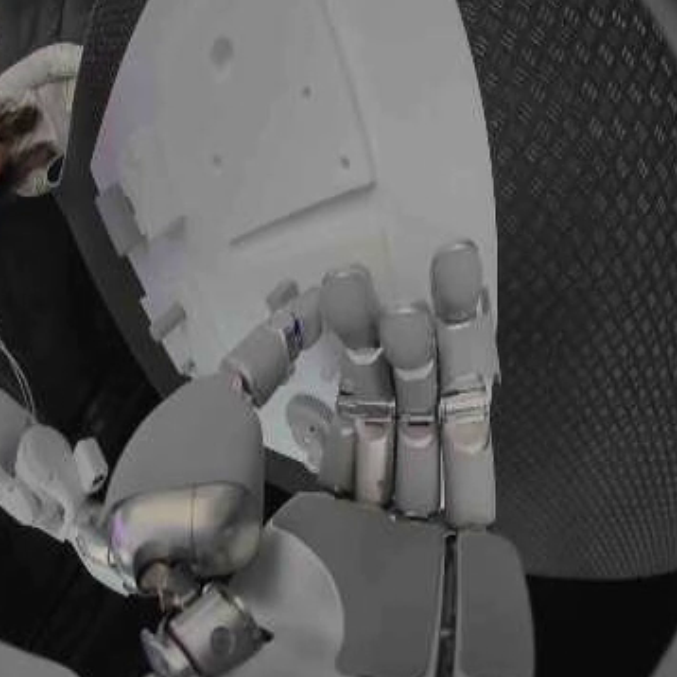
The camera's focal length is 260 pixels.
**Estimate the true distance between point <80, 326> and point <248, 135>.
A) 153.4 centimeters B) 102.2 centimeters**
B

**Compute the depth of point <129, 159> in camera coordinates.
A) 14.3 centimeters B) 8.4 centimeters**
A

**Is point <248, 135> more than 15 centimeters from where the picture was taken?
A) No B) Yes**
A

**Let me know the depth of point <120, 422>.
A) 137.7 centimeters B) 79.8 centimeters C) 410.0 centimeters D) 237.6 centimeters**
B

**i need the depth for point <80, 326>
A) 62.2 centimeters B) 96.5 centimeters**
A

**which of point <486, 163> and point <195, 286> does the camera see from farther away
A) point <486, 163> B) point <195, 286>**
B

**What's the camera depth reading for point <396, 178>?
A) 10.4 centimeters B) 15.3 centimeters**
A

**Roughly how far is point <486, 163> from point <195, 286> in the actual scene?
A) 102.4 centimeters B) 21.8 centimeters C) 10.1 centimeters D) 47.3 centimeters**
B

